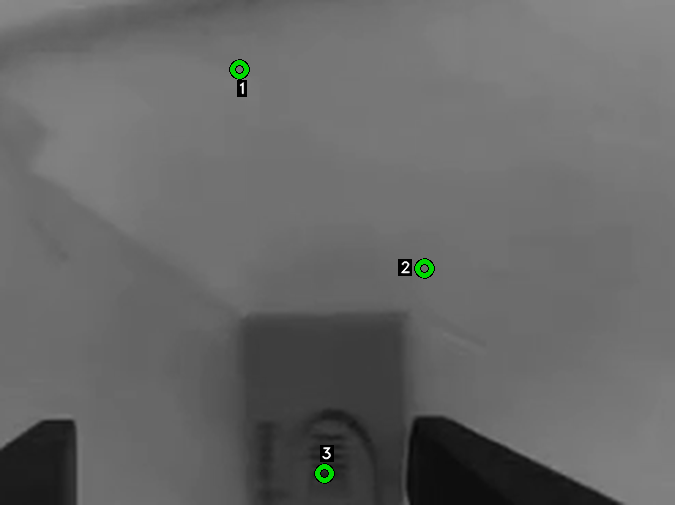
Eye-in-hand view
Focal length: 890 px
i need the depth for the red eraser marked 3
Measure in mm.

114

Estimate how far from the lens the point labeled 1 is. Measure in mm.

103

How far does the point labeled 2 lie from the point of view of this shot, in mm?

112

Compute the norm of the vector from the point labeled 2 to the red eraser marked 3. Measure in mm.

29

